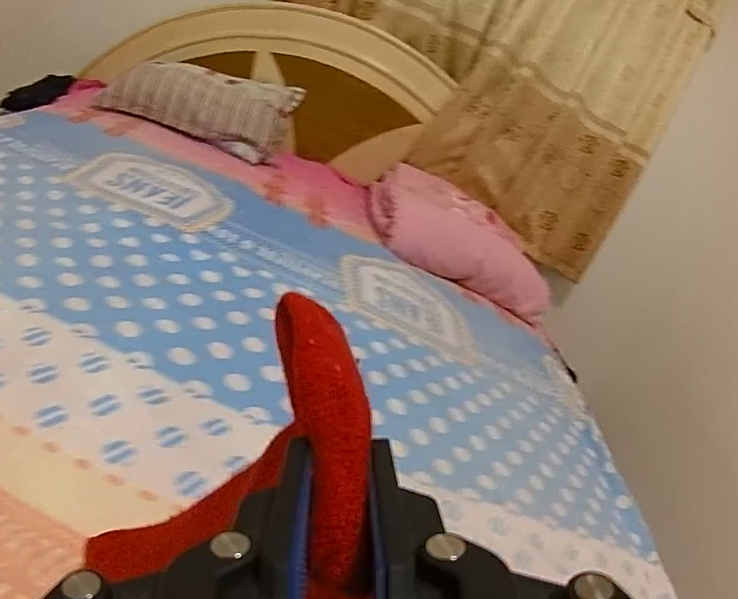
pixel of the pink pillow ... (456, 241)
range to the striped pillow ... 4 ft.
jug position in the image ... Jug not visible.
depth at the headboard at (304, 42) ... 5 ft.
